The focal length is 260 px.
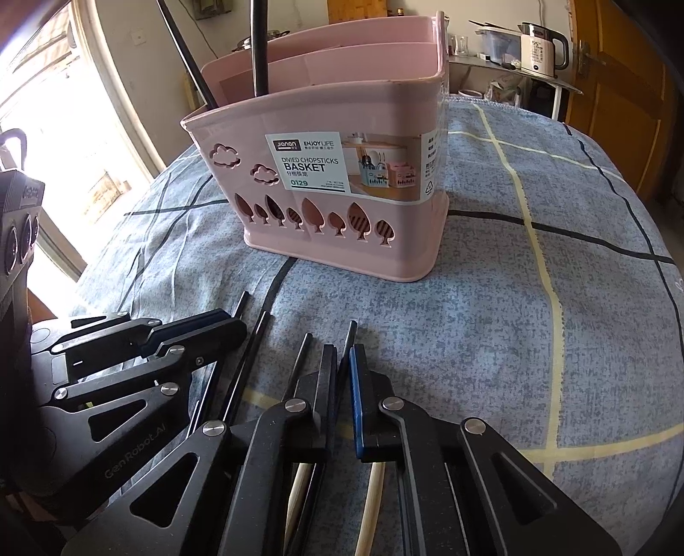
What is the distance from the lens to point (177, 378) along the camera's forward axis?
0.309 ft

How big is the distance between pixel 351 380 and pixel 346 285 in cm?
6.6

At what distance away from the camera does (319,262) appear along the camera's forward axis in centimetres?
16.7

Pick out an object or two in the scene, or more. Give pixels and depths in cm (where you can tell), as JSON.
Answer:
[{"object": "pink basket", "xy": [342, 240], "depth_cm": 14.8}, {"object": "cloth", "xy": [535, 300], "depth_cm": 11.9}, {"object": "label", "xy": [349, 165], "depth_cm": 10.2}, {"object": "kettle", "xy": [541, 49]}]

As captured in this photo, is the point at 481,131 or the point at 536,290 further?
the point at 481,131

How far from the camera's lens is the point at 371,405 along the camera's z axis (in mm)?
78

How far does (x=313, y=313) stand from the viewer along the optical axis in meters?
0.144

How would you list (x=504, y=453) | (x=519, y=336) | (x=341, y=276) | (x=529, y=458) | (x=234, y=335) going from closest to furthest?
(x=504, y=453) < (x=529, y=458) < (x=519, y=336) < (x=234, y=335) < (x=341, y=276)

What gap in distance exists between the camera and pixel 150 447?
5.8 cm

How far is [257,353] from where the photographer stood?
0.446 ft

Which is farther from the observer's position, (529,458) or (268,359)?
(268,359)

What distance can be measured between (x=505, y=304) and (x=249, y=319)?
147mm

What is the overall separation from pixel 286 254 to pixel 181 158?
401 millimetres

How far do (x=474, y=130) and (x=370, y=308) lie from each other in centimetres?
27.2

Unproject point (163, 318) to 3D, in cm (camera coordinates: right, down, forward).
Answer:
(-13.2, 2.4, 16.5)

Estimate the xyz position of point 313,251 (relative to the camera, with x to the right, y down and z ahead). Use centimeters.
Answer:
(-1.7, -2.3, 16.6)

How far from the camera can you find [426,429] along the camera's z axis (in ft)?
0.214

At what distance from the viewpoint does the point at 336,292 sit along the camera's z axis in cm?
14.9
